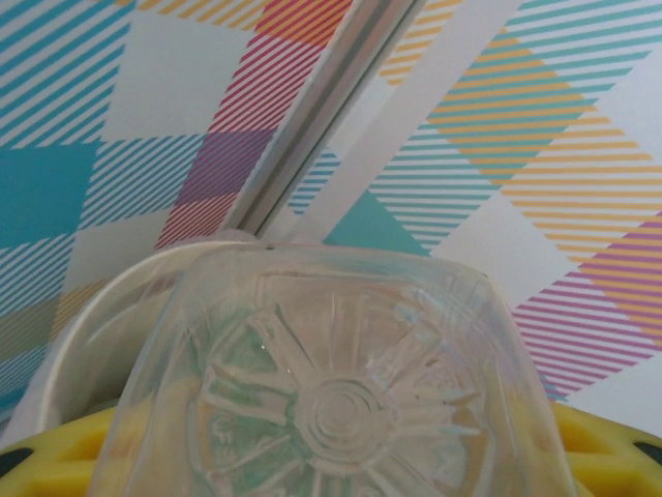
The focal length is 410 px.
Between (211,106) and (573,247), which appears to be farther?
(573,247)

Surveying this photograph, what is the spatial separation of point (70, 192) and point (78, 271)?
0.350 feet

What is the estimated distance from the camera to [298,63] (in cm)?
33.1

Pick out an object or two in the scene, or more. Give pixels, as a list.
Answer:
- clear bottle [336,399]

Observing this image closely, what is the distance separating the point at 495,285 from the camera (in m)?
0.36

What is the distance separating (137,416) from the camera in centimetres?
7.1

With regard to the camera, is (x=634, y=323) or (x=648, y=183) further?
(x=634, y=323)

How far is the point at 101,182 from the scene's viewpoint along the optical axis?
0.924ft

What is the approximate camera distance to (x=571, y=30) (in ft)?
0.93

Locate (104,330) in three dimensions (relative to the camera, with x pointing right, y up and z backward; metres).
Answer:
(-0.153, -0.056, -0.280)

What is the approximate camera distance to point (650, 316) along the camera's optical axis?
1.008 feet

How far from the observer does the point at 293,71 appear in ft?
1.10

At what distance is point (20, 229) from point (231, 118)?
0.17m

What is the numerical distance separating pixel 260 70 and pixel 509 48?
0.622ft

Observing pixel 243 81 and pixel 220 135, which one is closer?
pixel 243 81

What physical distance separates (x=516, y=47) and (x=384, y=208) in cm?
17.3

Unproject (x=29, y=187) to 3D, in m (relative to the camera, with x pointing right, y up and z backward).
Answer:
(-0.177, 0.037, -0.241)

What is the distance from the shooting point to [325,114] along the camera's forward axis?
38.0 cm
